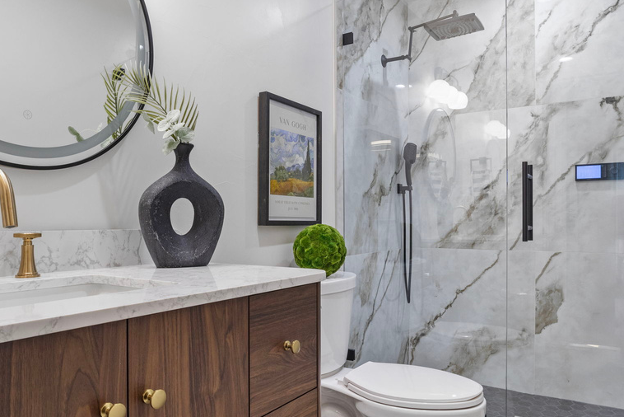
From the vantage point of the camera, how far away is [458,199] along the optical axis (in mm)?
2335

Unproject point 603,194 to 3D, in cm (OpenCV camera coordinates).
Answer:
(130, -6, 218)

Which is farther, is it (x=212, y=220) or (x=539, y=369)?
(x=539, y=369)

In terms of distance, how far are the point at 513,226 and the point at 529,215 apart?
0.09 meters

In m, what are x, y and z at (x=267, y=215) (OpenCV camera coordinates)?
(-0.17, 0.03, 1.88)

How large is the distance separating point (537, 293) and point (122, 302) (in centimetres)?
211

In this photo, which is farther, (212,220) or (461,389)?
(461,389)

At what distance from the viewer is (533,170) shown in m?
2.30

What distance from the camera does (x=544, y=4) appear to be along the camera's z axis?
235 centimetres

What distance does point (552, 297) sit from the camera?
2.28 m

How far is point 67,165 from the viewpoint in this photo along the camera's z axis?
117cm

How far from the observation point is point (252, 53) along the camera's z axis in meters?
1.87

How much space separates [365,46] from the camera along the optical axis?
8.16ft

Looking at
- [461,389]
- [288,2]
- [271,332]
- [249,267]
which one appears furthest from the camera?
[288,2]

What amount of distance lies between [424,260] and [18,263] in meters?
1.82

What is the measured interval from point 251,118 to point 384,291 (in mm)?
1101

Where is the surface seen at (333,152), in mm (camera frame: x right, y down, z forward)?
(107, -275, 2404)

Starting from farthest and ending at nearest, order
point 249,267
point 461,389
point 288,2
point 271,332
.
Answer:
point 288,2
point 461,389
point 249,267
point 271,332

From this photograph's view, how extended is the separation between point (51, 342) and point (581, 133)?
2339 mm

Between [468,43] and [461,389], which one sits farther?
[468,43]

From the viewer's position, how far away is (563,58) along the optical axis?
91.2 inches

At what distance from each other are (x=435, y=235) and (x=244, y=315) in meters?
1.63

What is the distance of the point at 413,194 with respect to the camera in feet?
7.89
